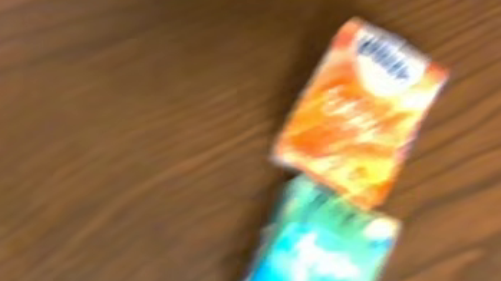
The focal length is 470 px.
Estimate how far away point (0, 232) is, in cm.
23.0
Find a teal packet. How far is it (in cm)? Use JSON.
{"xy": [328, 243], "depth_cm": 20.9}
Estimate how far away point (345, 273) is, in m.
0.21
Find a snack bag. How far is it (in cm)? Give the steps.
Location: (375, 83)
Endpoints: (324, 182), (399, 38)
Apparent size = √((399 - 324)² + (182 - 38)²) = 162 px
Actual size ≈ 7.4 cm
Distance = focal length × actual size / apparent size = 470 × 7.4 / 162 = 21.5 cm
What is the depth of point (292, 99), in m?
0.24
